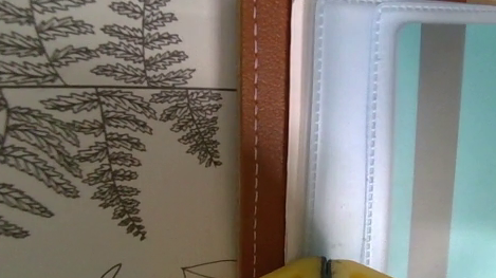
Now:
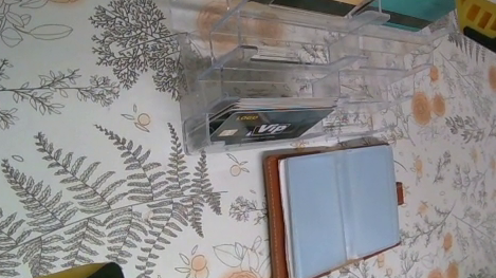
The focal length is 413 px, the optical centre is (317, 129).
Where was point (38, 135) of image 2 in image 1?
out of view
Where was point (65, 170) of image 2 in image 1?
out of view
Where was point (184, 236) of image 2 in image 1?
[63, 234]
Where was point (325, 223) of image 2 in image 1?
out of view
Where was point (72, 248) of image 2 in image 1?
out of view
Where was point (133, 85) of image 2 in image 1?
out of view
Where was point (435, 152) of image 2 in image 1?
out of view
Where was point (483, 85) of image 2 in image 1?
out of view
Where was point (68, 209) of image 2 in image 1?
out of view
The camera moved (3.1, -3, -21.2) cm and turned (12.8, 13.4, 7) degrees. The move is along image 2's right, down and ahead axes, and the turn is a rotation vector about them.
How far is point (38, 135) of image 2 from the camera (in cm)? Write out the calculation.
In image 1: out of view, so can't triangulate
Estimated depth ≈ 21.5 cm
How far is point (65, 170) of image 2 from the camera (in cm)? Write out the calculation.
In image 1: out of view, so can't triangulate
Estimated depth ≈ 22.2 cm
